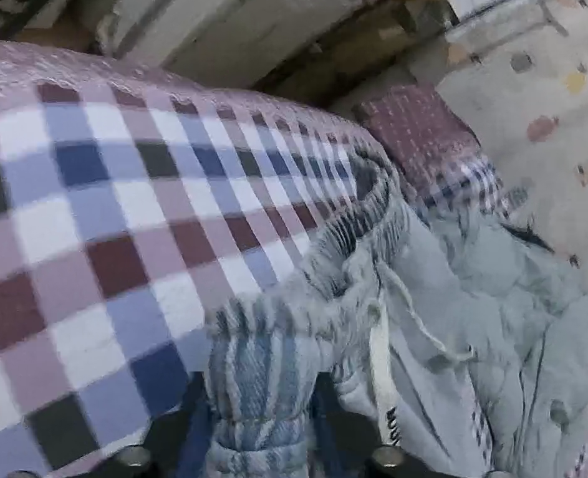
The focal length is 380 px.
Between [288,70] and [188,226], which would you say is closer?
[188,226]

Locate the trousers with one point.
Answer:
(260, 452)

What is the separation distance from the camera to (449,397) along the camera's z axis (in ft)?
1.063

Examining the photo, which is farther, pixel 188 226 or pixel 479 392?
pixel 479 392

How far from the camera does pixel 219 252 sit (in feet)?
0.655

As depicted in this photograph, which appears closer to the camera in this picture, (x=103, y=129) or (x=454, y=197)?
(x=103, y=129)

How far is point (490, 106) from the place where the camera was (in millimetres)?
1203

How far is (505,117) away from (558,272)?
68.9 cm

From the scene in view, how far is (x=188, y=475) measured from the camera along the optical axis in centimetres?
7.5

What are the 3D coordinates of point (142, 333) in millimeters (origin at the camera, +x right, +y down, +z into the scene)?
(-61, 37, 142)

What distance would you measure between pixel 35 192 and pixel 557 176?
1489mm

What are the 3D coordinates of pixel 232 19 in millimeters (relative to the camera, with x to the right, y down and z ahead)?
(-124, -501, 755)

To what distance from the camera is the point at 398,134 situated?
0.806 meters

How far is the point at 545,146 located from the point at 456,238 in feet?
2.454

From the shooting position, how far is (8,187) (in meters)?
0.122

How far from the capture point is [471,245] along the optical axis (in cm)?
75.8

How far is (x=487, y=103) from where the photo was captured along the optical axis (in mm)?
1205

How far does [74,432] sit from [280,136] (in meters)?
0.301
